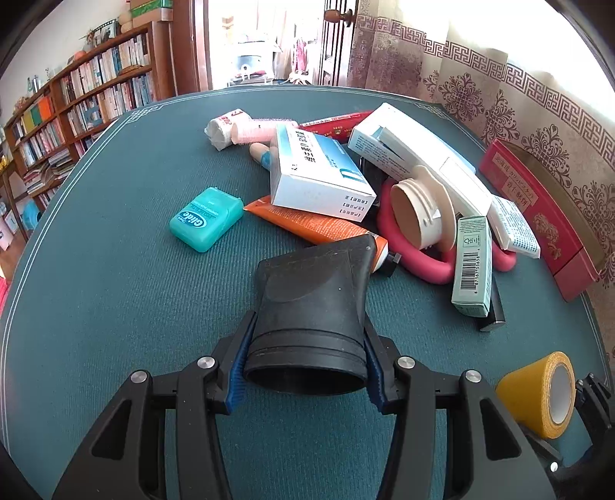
The spot at (150, 106) and the spot at (190, 188): which of them is farther from the lens?
[a] the spot at (150, 106)
[b] the spot at (190, 188)
[a]
The spot at (248, 445) and the spot at (249, 403): distance?
[a] 4.3 cm
[b] 2.3 cm
[b]
Depth to the spot at (248, 445), please.
[a] 17.4 cm
[b] 8.8 cm
[c] 34.3 cm
[d] 67.6 cm
[b]
Who's closer to the camera, the spot at (249, 403) or the spot at (328, 107)?
[a] the spot at (249, 403)
[b] the spot at (328, 107)
[a]
Depth estimate for the spot at (353, 261), please.
[a] 7.9 cm
[b] 11.3 cm
[b]
Distance of the spot at (383, 194) from the lens?
[a] 11.7 cm
[b] 17.5 cm
[b]
